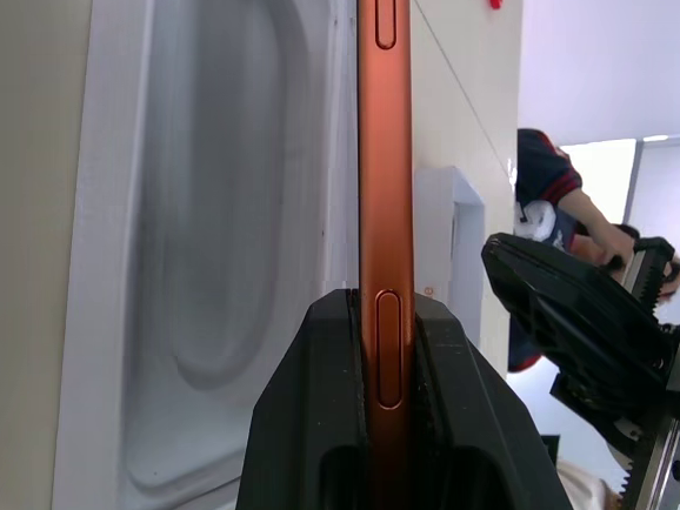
Of pixel (505, 189) and pixel (172, 371), the camera is closer to pixel (172, 371).
Looking through the camera, pixel (331, 39) is about 8 inches away.
From the lens, pixel (28, 502) is about 4 inches away.
Pixel (208, 326) and pixel (1, 470) differ in depth, and the closer of them is pixel (1, 470).
